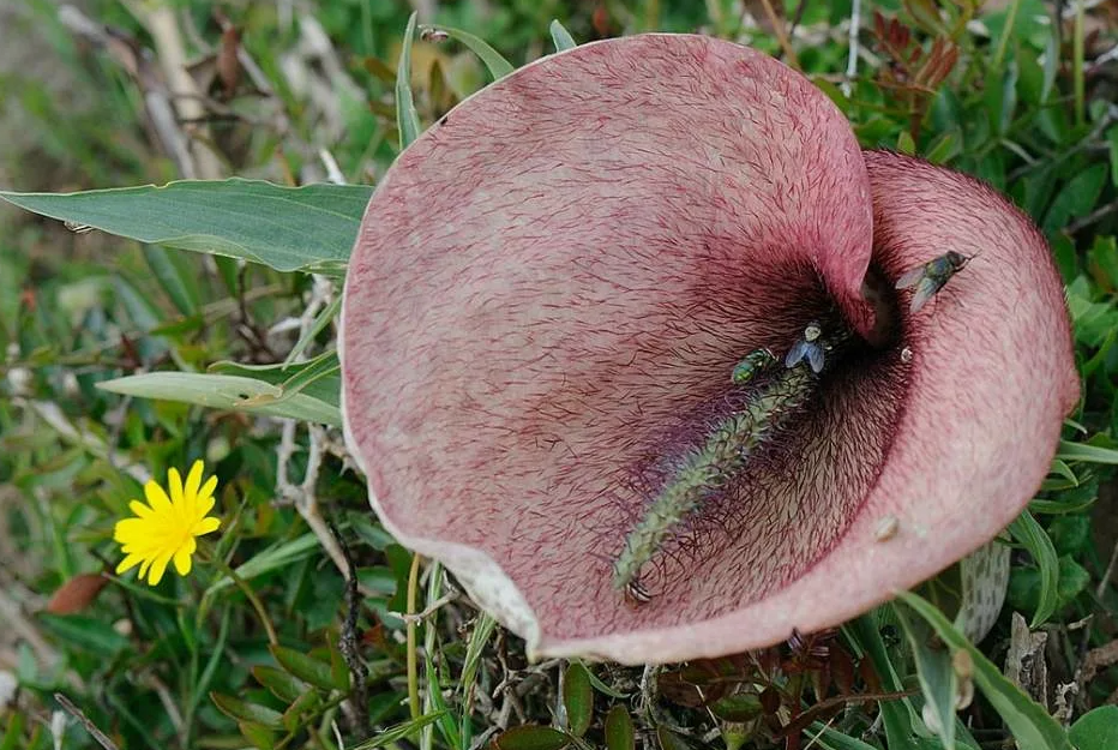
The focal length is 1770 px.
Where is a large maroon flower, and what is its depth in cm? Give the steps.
Location: (642, 335)
Edges: (348, 305), (1074, 401)
Apparent span = √((1074 - 348)² + (401 - 305)²) = 732 px
True span ≈ 11.9 cm
Depth = focal length × true span / apparent span = 1770 × 11.9 / 732 = 28.8 cm
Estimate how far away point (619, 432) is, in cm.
30.4
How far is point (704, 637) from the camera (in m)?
0.24
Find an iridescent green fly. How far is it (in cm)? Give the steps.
Location: (931, 277)
Edges: (908, 307), (963, 255)
Apparent span = √((963 - 908)² + (307 - 255)²) = 76 px
True span ≈ 1.2 cm
Depth = focal length × true span / apparent span = 1770 × 1.2 / 76 = 27.9 cm
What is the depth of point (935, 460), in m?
0.26
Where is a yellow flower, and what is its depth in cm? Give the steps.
Location: (167, 525)
Edges: (120, 573), (203, 466)
Apparent span = √((203 - 120)² + (573 - 466)²) = 135 px
True span ≈ 2.6 cm
Depth = focal length × true span / apparent span = 1770 × 2.6 / 135 = 34.1 cm
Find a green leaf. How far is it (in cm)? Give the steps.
Location: (224, 394)
Edges: (97, 384), (340, 411)
Apparent span = √((340 - 97)² + (411 - 384)²) = 244 px
True span ≈ 4.5 cm
Depth = focal length × true span / apparent span = 1770 × 4.5 / 244 = 32.6 cm
